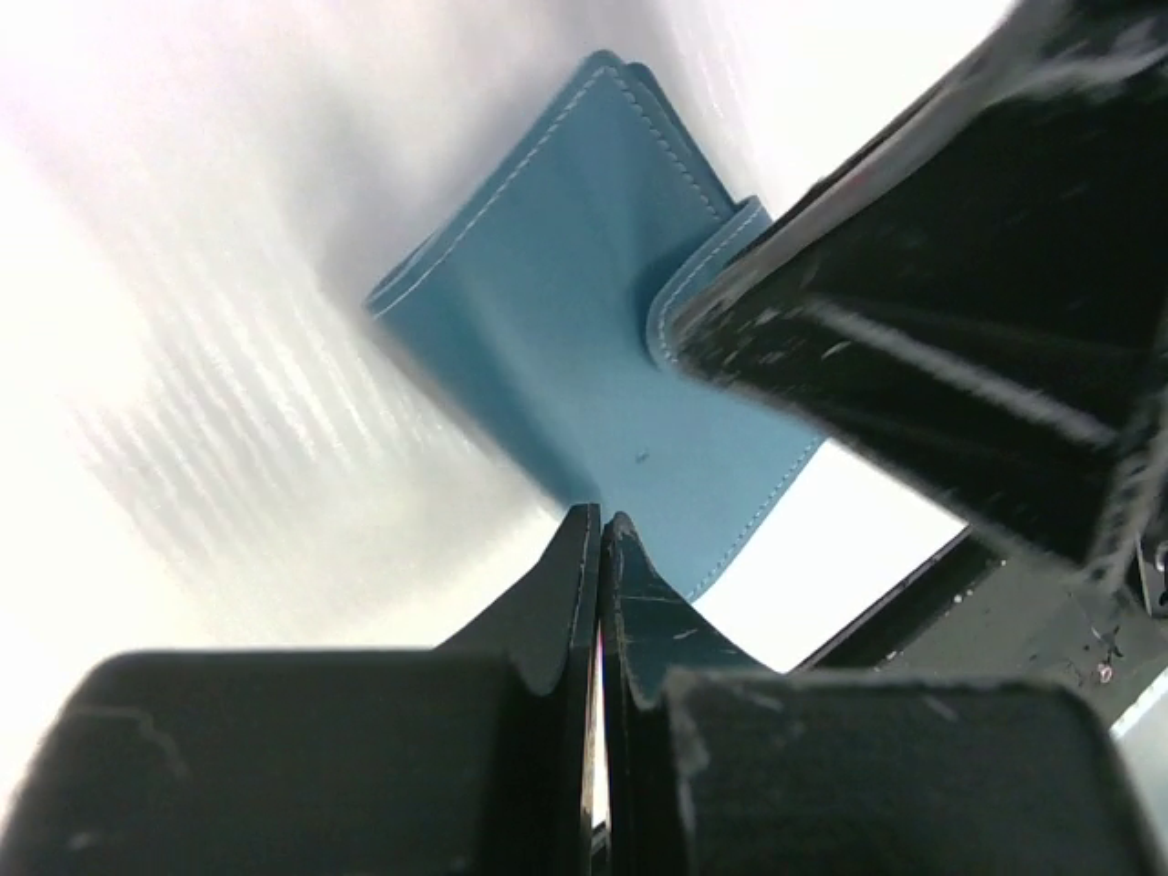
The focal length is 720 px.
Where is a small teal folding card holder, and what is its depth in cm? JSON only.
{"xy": [537, 305], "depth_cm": 14.7}
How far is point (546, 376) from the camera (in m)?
0.151
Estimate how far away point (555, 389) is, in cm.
15.3
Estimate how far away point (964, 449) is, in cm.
10.6
